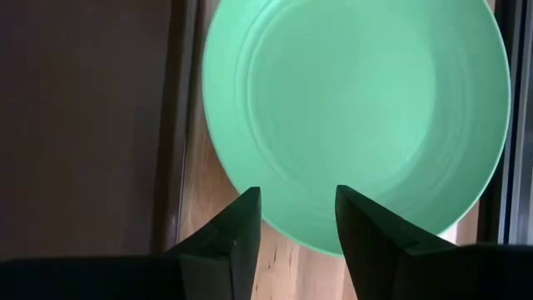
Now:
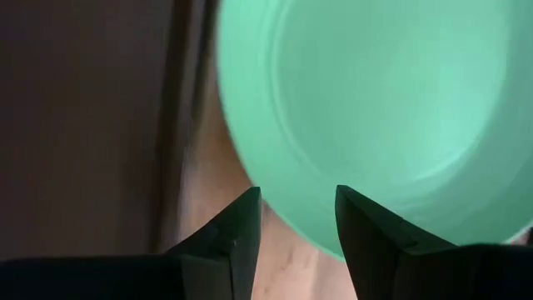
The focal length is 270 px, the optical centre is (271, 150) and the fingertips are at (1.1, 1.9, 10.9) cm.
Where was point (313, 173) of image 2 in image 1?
[289, 182]
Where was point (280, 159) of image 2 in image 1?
[260, 171]
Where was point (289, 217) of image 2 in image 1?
[272, 219]
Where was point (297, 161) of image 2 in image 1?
[275, 173]
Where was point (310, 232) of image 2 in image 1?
[294, 232]
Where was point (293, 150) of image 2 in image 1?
[271, 164]
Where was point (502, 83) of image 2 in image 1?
[435, 105]
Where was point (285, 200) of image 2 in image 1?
[268, 206]
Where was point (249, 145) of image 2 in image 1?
[234, 160]
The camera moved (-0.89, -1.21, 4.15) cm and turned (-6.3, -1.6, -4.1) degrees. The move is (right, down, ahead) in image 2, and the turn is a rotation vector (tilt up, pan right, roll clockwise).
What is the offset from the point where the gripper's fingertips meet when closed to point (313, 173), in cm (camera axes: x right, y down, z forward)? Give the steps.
Same point in image 1: (289, 182)
Lens distortion: small
Without the rotation = (289, 182) rotated by (6.3, 1.6, 4.1) degrees = (295, 154)
Disparity in y = 154 − 173 = -19 px
Pixels from centre = 154 − 150 = 4 px
Depth = (focal length × move down − pixels from centre × move ahead) / disparity = (270 × (-1.21) − 4 × 4.15) / (-19) = (-326.7 − 16.6) / (-19) = -343.3 / (-19) = 18.1 cm
Right of the camera = (x − centre x) × depth / focal length = (313 − 271) × 18.1 / 270 = 2.8 cm
Down from the camera = (y − centre y) × depth / focal length = (173 − 150) × 18.1 / 270 = 1.5 cm
Offset = (right, down, depth) − fingertips = (2.8, 1.5, 18.1) − (1.1, 1.9, 10.9) = (1.7, -0.4, 7.2) cm
Would the fingertips close on that exact spot? no
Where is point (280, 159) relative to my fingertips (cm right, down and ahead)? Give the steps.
Same point in image 1: (260, 171)
Lens distortion: small
Without the rotation = (260, 171) rotated by (6.3, 1.6, 4.1) degrees = (267, 141)
Disparity in y = 141 − 159 = -18 px
Pixels from centre = 141 − 150 = -9 px
Depth = (focal length × move down − pixels from centre × move ahead) / disparity = (270 × (-1.21) − (-9) × 4.15) / (-18) = (-326.7 − (-37.35)) / (-18) = -289.35 / (-18) = 16.1 cm
Right of the camera = (x − centre x) × depth / focal length = (280 − 271) × 16.1 / 270 = 0.5 cm
Down from the camera = (y − centre y) × depth / focal length = (159 − 150) × 16.1 / 270 = 0.5 cm
Offset = (right, down, depth) − fingertips = (0.5, 0.5, 16.1) − (1.1, 1.9, 10.9) = (-0.6, -1.4, 5.2) cm
Would the fingertips close on that exact spot? no
